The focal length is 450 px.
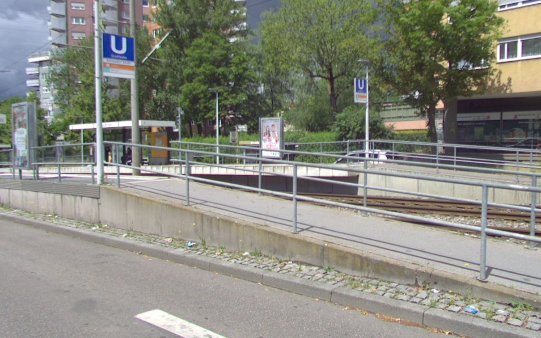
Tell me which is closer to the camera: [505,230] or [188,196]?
[188,196]

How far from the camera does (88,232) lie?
346 inches

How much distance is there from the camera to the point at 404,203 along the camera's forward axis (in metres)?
13.4

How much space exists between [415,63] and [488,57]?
4336 millimetres

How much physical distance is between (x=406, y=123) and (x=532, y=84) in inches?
1559

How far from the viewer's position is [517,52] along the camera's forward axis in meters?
23.6

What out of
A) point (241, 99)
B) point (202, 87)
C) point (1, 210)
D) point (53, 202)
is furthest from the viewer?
point (241, 99)

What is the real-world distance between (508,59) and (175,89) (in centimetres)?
3845

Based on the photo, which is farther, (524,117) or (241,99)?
(241,99)

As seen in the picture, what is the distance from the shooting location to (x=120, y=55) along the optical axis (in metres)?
9.84

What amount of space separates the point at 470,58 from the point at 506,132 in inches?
316

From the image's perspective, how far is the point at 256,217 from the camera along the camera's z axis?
6689 millimetres

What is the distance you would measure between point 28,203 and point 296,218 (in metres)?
9.01

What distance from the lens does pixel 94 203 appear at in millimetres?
9640

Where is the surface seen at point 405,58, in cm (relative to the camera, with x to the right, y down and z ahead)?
(703, -560, 2279)

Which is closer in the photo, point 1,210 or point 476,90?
point 1,210

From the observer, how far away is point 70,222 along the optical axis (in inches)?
393

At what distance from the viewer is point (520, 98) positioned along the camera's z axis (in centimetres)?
2684

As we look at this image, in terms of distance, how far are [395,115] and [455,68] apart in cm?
3995

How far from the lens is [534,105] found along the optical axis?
86.0 feet

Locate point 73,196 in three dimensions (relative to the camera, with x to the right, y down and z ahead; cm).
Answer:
(-444, 60, 1030)

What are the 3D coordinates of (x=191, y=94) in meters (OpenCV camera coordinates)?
(-8.63, -7.99, 48.98)

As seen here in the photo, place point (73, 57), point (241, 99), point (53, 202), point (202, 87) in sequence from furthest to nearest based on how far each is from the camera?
point (73, 57) > point (241, 99) > point (202, 87) > point (53, 202)
